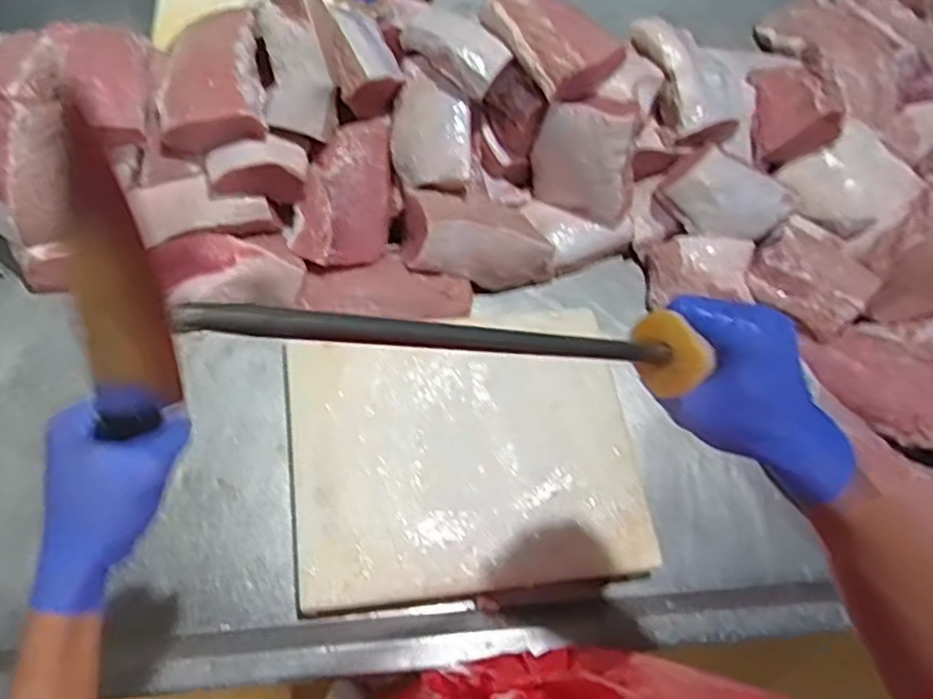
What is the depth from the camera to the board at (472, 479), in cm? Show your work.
Opposite edges: (290, 479), (642, 479)
Actual size across the line of sight ~ 37.4 cm
Size in the image = 642 - 290 = 352 px
Focal length ~ 710 px
Depth = focal length * actual size / size in the image = 710 * 37.4 / 352 = 75.4 cm
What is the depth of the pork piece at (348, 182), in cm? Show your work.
Opposite edges: (358, 120), (335, 267)
Actual size across the line of sight ~ 17.8 cm
Size in the image = sqrt((358 - 335)**2 + (267 - 120)**2) = 149 px
Depth = focal length * actual size / size in the image = 710 * 17.8 / 149 = 84.8 cm
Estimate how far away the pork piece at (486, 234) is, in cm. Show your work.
Opposite edges: (403, 233), (554, 253)
Actual size across the line of sight ~ 18.2 cm
Size in the image = sqrt((554 - 403)**2 + (253 - 233)**2) = 152 px
Depth = focal length * actual size / size in the image = 710 * 18.2 / 152 = 85.0 cm
